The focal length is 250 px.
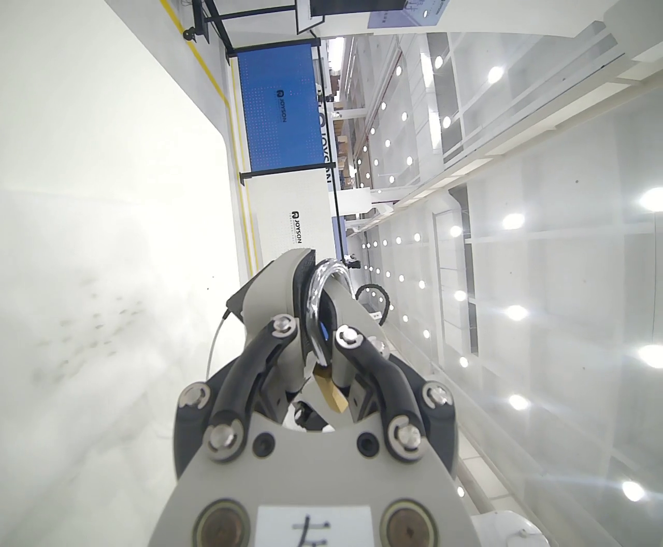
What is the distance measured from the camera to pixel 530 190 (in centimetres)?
526.9

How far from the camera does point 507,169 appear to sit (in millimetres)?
5680

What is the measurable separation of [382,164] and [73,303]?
33.718ft

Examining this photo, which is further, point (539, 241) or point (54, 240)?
point (539, 241)

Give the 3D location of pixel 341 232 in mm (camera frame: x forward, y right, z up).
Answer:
(2916, 222, 484)

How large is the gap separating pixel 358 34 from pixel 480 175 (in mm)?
5256

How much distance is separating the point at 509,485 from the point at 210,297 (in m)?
9.85

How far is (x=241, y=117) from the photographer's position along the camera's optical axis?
2.82 metres

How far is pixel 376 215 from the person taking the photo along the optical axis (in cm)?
950.6

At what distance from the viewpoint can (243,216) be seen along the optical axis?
113.23 inches

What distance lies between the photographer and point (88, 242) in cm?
20.4

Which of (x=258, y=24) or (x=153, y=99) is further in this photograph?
(x=258, y=24)

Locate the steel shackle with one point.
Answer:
(316, 310)

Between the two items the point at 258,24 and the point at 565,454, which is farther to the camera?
the point at 565,454

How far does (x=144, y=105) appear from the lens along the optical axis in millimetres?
288

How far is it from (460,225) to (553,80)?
149.31 inches

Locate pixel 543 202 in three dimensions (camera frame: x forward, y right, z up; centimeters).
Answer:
(504.6, 474.3, 152.4)

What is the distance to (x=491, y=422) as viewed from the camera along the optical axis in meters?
6.78
